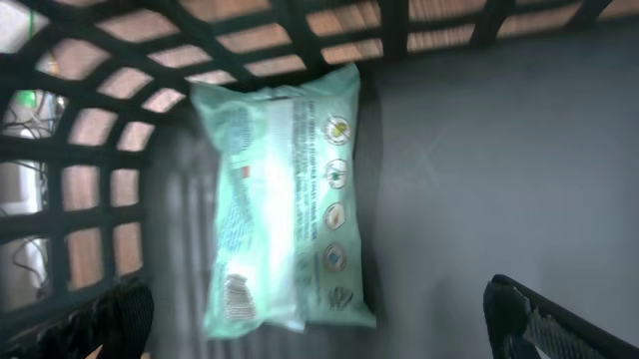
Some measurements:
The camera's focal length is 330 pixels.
Q: Suppose you drive the end effector forward by 0.12 meters. Would you still come up short of the basket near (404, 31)? Return a boolean.
A: false
Q: How far is the teal packet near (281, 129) in front of your fingers, counting only the direction they point in m?
A: approx. 0.065 meters
Q: what correction lines the end effector up with the basket? horizontal and vertical
Measure in m.
A: 0.034 meters to the right / 0.069 meters up
Q: Tell me the sideways offset of the teal packet relative to the end effector. Measure in m.
A: 0.016 meters to the left
